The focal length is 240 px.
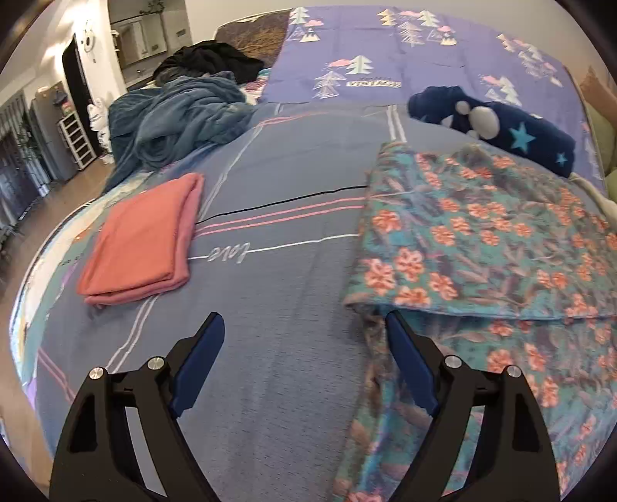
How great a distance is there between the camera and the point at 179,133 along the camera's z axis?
51.2 centimetres

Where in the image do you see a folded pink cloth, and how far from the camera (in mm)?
(142,239), 295 mm

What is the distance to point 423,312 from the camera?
112 millimetres

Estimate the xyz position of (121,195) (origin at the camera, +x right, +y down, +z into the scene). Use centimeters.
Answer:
(-50.9, -15.5, 49.8)

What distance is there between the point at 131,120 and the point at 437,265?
943 millimetres

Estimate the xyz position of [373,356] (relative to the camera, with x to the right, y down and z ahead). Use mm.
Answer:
(34, 53, 108)

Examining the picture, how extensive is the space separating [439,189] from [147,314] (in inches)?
13.59

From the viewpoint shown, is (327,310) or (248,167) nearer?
(327,310)

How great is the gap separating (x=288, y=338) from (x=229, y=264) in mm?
122

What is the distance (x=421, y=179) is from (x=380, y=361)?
0.506ft

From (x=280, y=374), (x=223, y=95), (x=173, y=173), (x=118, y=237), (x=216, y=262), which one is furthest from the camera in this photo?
(x=223, y=95)

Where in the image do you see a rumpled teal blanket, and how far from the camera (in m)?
(173, 119), 0.482 m

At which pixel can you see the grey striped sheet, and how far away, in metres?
[289, 173], 0.305 metres

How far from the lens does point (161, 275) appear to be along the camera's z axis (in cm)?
25.8

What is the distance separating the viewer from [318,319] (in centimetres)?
14.4

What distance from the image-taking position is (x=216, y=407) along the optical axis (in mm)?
123

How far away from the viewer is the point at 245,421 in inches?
4.35

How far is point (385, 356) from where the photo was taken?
104 millimetres

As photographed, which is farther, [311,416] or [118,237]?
[118,237]

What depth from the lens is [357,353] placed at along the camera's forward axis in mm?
118
